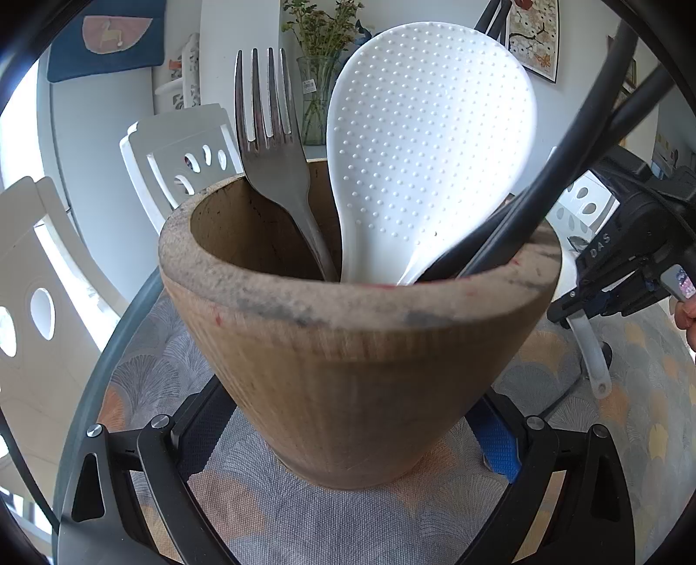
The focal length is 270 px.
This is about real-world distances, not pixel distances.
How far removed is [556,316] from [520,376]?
3.18 inches

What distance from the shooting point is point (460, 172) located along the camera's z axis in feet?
0.20

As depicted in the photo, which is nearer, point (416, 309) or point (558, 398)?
point (416, 309)

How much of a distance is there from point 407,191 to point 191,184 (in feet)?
1.57

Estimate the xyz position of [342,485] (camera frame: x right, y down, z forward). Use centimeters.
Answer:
(-0.1, 7.7, 8.7)

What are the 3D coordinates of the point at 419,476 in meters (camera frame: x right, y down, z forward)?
(0.038, 0.092, 0.107)

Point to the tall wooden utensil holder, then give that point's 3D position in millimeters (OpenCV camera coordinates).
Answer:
(357, 348), at (1, 6, 27)

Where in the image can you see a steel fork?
[272,165]

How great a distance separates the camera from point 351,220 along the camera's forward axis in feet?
0.26

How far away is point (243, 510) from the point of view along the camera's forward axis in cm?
8.8

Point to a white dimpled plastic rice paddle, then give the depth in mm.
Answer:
[431,148], 63 mm

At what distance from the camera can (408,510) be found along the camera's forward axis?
0.09 m

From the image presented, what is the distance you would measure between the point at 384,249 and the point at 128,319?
210 mm

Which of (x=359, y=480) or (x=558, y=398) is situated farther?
(x=558, y=398)

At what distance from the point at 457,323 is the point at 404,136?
6.1cm

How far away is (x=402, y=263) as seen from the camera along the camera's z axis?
7.7 cm

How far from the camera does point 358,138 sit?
2.71 inches

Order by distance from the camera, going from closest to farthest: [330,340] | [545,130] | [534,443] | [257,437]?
[330,340] → [534,443] → [257,437] → [545,130]

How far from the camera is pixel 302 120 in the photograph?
66.8cm

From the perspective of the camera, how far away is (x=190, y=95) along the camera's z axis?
0.49 metres
